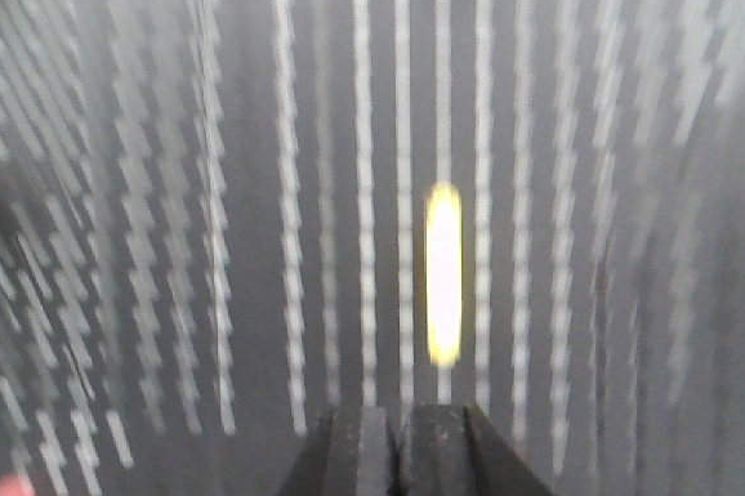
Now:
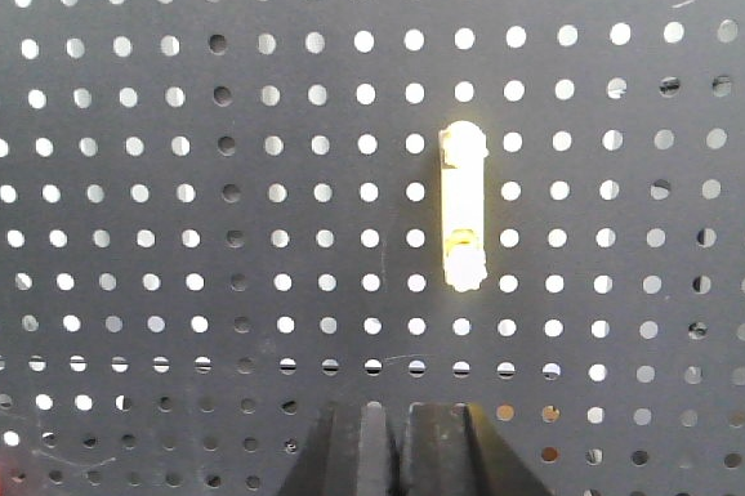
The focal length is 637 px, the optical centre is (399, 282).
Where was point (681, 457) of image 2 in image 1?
[667, 462]
